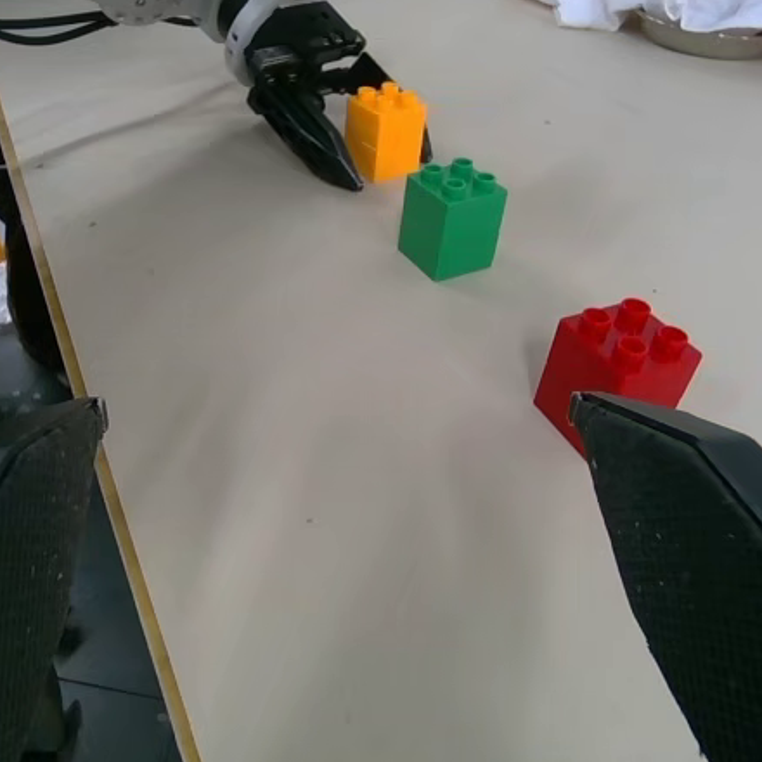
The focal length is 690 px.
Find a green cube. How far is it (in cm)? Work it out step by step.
Location: (452, 215)
Endpoints: (444, 279), (461, 157)
Apparent span = √((461 − 444)² + (279 − 157)²) = 123 px
Physical span ≈ 5.3 cm
Distance from the camera = focal length × physical span ÷ apparent span = 690 × 5.3 ÷ 123 = 29.7 cm
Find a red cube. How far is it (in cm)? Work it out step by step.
Location: (619, 350)
Endpoints: (536, 404), (683, 331)
Apparent span = √((683 − 536)² + (404 − 331)²) = 164 px
Physical span ≈ 5.1 cm
Distance from the camera = focal length × physical span ÷ apparent span = 690 × 5.1 ÷ 164 = 21.5 cm
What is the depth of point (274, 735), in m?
0.15
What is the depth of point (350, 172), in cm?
35.2
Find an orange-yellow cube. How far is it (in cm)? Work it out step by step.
Location: (387, 120)
Endpoints: (385, 83), (385, 180)
Apparent span = 180 − 83 = 97 px
Physical span ≈ 4.8 cm
Distance from the camera = focal length × physical span ÷ apparent span = 690 × 4.8 ÷ 97 = 34.1 cm
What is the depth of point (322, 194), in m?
0.35
